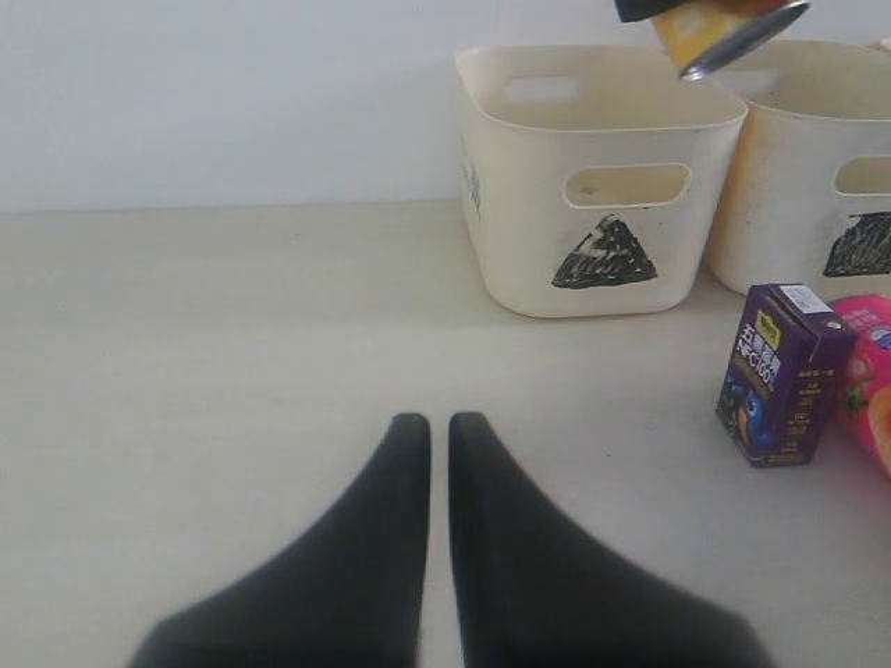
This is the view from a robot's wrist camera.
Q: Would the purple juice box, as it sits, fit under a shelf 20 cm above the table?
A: Yes
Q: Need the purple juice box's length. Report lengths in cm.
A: Approximately 9.8 cm
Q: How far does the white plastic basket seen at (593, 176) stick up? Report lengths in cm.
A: Approximately 14.7 cm
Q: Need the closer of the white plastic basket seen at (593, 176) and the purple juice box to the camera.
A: The purple juice box
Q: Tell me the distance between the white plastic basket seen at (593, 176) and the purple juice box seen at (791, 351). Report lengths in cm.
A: Approximately 19.6 cm
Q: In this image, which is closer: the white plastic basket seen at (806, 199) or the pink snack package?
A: The pink snack package
